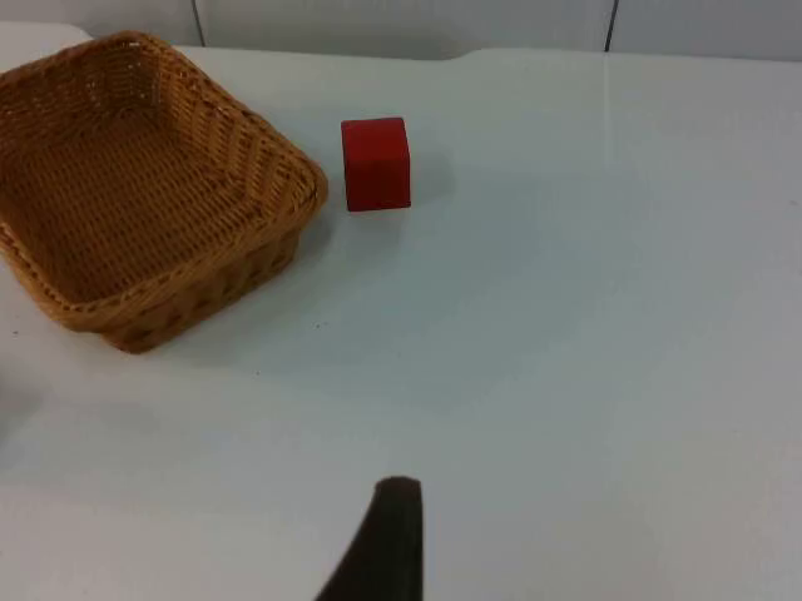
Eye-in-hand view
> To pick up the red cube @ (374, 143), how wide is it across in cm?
about 4.6 centimetres
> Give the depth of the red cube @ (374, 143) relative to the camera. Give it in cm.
about 55.9 centimetres
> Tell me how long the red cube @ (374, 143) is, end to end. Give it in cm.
about 6.7 centimetres
